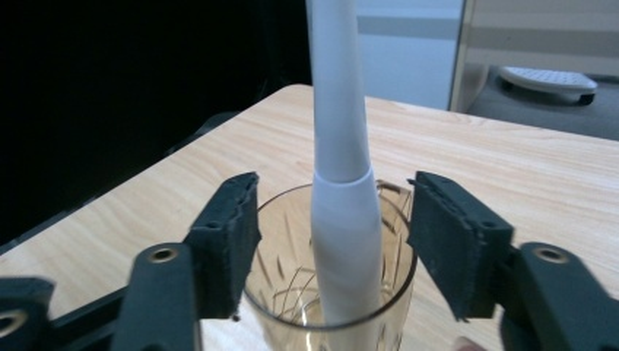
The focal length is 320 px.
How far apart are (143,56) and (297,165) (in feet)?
3.574

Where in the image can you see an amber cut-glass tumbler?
(394, 293)

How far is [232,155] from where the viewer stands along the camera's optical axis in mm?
389

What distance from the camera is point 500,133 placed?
0.356 meters

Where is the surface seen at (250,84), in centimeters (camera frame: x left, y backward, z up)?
(28.5, -154.8, 44.4)

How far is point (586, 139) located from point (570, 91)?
142.0 cm

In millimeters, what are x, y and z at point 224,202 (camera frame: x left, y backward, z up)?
(23, -85, -7)

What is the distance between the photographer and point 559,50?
3.352ft

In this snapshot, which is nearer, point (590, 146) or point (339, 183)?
point (339, 183)

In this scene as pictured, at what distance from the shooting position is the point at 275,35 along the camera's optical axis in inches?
52.69

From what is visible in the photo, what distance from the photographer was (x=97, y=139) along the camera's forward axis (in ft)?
3.672

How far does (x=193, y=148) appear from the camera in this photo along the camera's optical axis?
1.368 feet

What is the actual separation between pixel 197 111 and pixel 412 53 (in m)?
0.958

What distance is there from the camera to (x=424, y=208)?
0.093 meters

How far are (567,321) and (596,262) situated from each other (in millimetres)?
237

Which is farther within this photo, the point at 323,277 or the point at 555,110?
the point at 555,110

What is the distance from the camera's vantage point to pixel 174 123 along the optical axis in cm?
136.1
